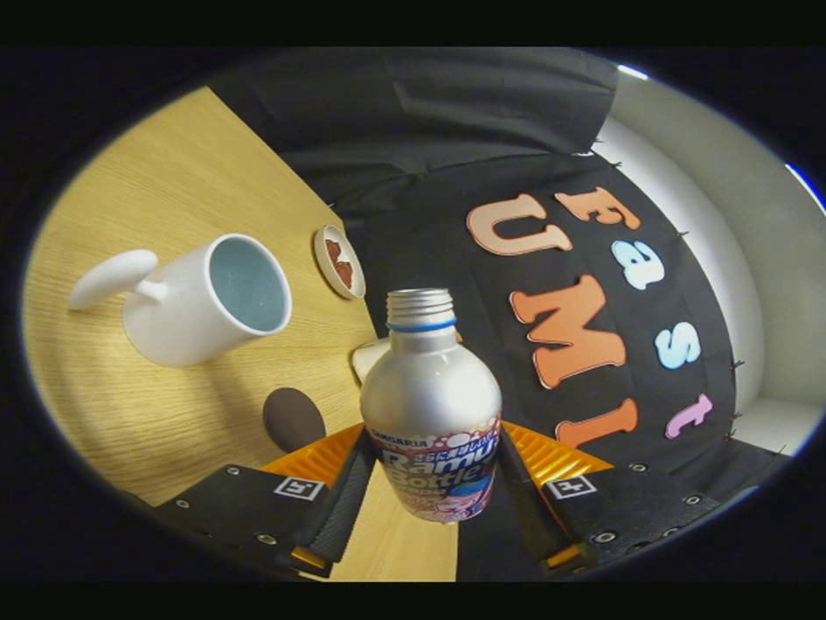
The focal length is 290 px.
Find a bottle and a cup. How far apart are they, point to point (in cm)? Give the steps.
Bottle: pixel (431, 402), depth ≈ 10.2 cm
Cup: pixel (206, 297), depth ≈ 9.2 cm
Offset across the image ≈ 10.4 cm
Depth offset = 10.2 − 9.2 = 1.0 cm
Total distance = √(offset across the image² + depth offset²) = √(10.4² + 1.0²) = 10.4 cm
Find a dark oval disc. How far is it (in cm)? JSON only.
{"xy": [293, 418], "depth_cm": 25.2}
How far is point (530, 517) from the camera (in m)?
0.074
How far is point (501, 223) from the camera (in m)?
0.774
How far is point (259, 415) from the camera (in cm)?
20.1
